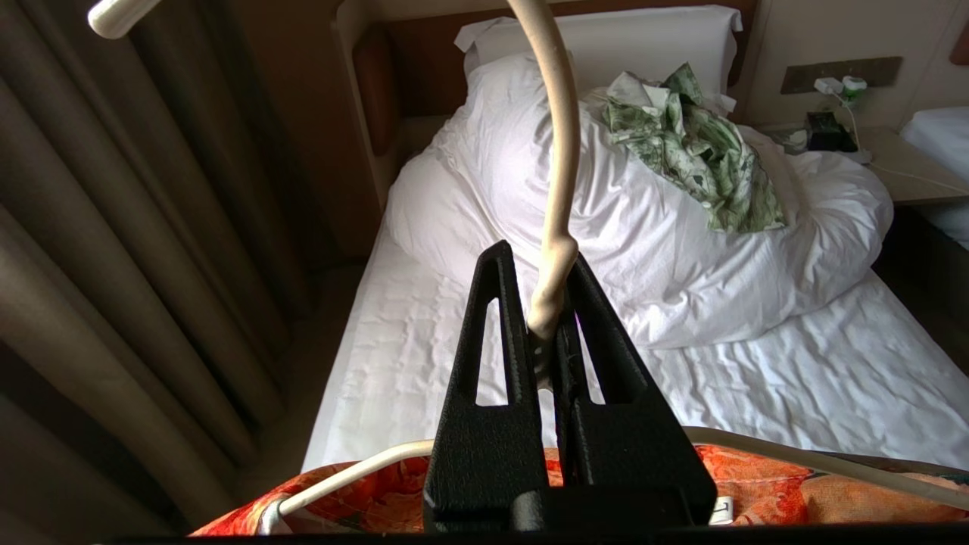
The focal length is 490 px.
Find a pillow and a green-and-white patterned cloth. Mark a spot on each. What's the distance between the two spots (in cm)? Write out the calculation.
Pillow: at (705, 286), depth ≈ 92.0 cm
Green-and-white patterned cloth: at (691, 146), depth ≈ 89.7 cm
Difference across the image ≈ 26.1 cm
Depth difference = 92.0 - 89.7 = 2.3 cm
Straight-line distance = √(difference across the image² + depth difference²) = √(26.1² + 2.3²) = 26.2 cm
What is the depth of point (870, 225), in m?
1.002
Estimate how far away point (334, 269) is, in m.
2.193
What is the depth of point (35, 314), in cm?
111.8
